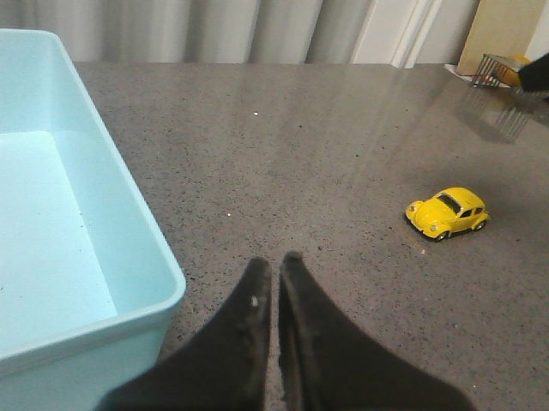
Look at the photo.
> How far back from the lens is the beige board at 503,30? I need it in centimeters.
Maybe 93.1 centimeters.
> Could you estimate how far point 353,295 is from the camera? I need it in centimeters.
Roughly 36.2 centimeters from the viewpoint.
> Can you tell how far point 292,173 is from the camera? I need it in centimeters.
Approximately 48.5 centimeters.
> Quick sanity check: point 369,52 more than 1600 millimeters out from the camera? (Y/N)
N
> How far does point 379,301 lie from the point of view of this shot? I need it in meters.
I'd estimate 0.365 meters.
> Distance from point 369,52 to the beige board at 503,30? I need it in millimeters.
Around 331 millimeters, point to point.
